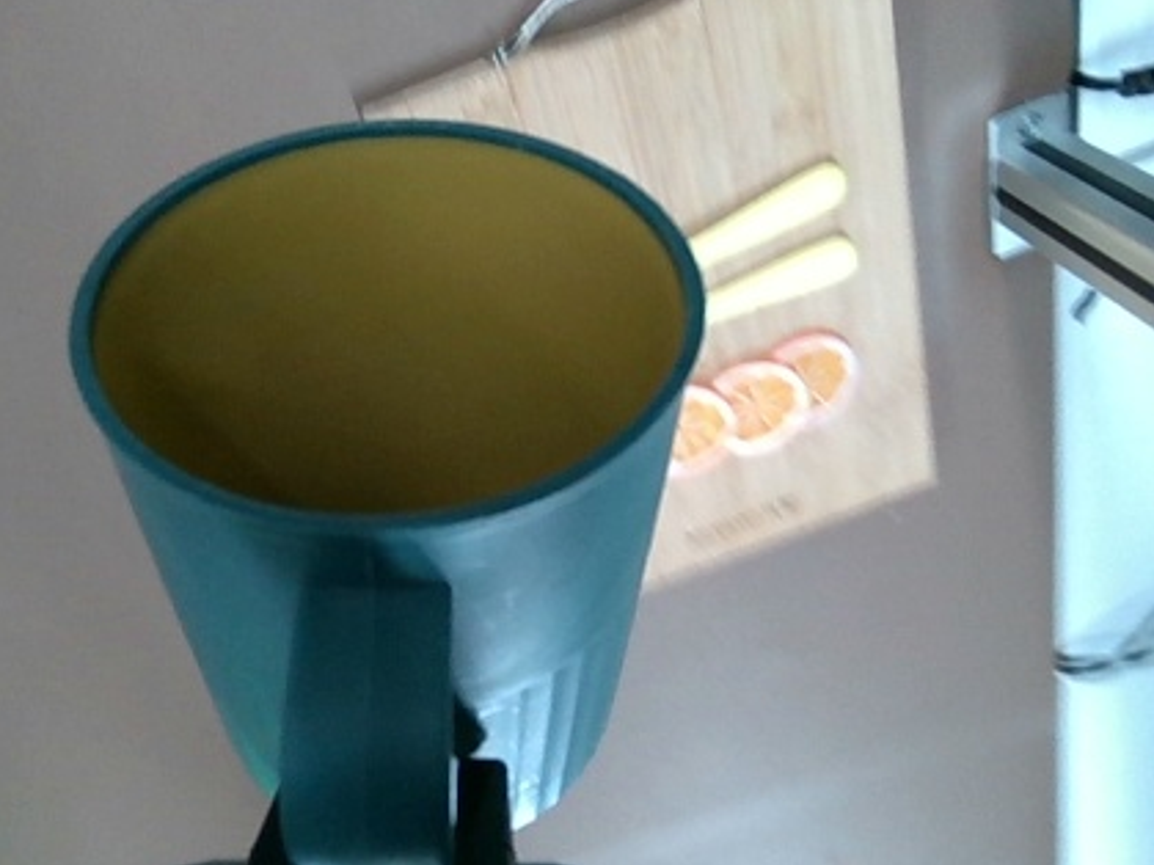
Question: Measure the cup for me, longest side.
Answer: 105 millimetres

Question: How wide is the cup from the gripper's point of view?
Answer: 68 millimetres

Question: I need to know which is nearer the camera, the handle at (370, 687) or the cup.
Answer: The handle

